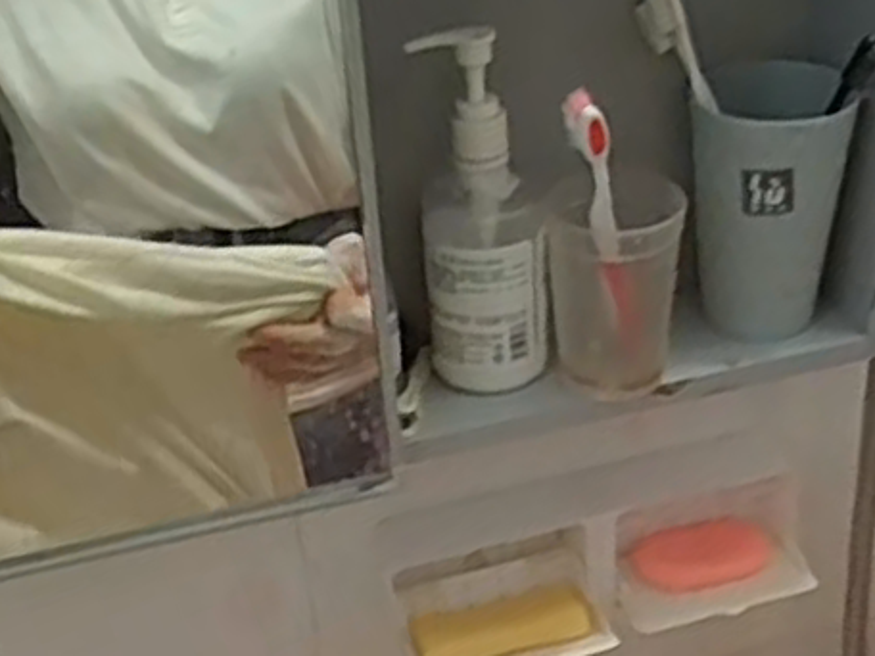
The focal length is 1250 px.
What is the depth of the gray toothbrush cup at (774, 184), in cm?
64.2
